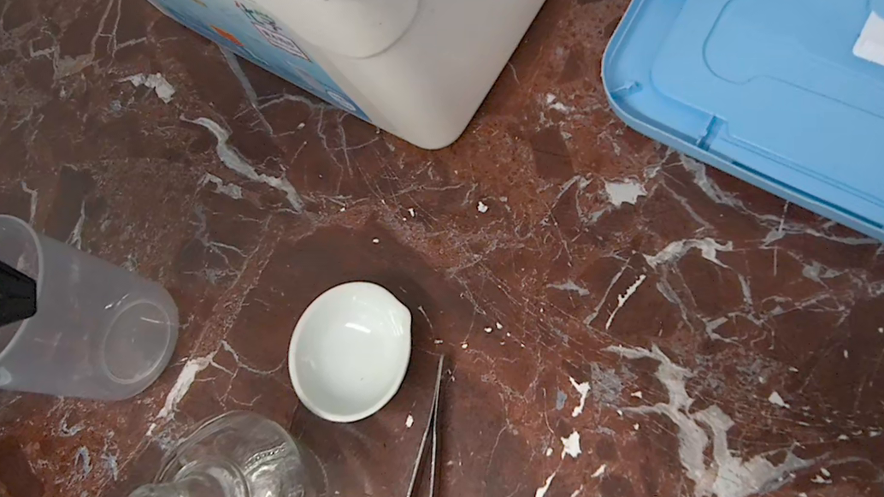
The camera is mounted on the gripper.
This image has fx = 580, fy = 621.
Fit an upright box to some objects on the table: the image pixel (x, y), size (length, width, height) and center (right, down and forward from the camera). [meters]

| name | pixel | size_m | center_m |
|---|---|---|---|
| white ceramic bowl | [349, 352] | [0.064, 0.059, 0.021] | [-0.045, 0.051, 0.311] |

